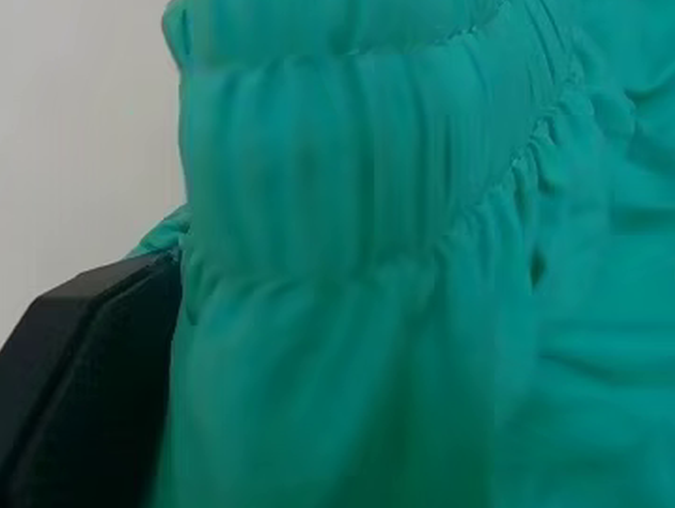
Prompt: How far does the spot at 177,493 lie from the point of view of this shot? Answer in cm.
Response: Around 8.1 cm.

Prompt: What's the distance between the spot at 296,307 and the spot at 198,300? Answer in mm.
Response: Around 11 mm.

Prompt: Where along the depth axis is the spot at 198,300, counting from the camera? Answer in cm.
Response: Around 7.7 cm.

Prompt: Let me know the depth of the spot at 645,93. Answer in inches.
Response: Around 5.6 in.

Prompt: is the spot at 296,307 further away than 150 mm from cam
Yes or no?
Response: No.

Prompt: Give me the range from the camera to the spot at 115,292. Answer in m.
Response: Around 0.078 m.

